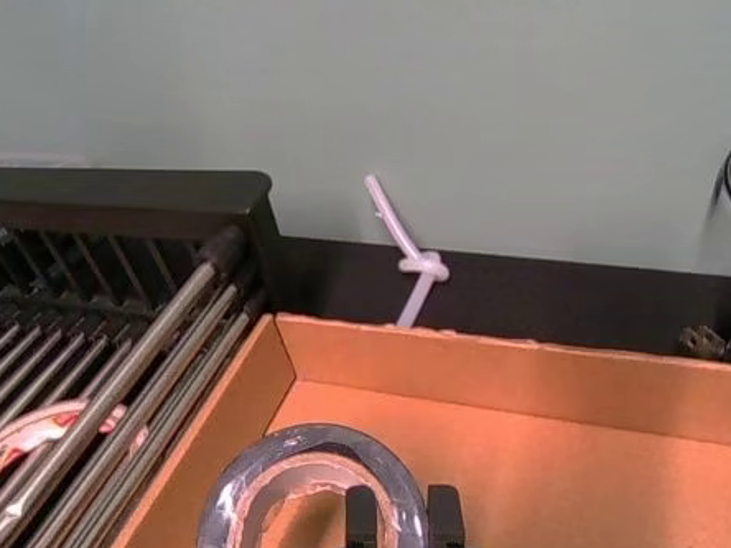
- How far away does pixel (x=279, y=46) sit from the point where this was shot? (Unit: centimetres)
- 33.1 cm
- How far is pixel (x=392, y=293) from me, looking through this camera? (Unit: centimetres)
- 33.7 cm
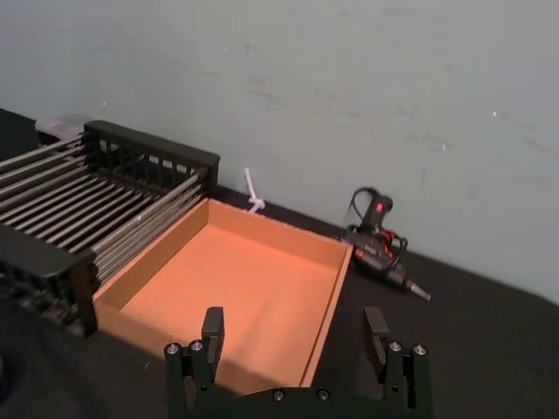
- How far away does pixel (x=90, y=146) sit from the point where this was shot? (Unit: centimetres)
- 49.8 cm
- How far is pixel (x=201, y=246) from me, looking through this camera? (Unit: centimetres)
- 43.4 cm
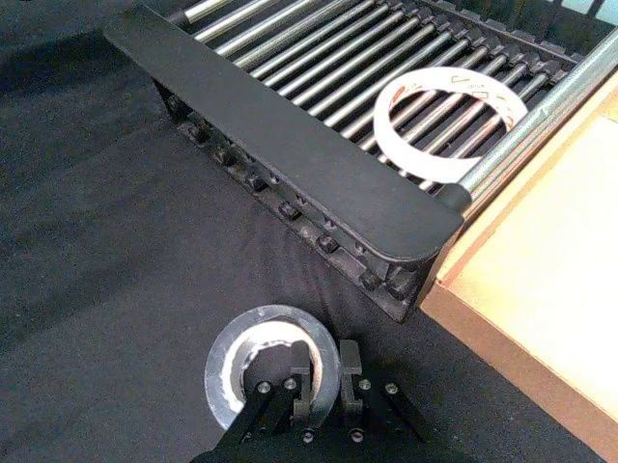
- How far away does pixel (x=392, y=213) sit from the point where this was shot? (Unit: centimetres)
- 12.7 cm
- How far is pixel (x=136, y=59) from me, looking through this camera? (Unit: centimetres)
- 18.7 cm
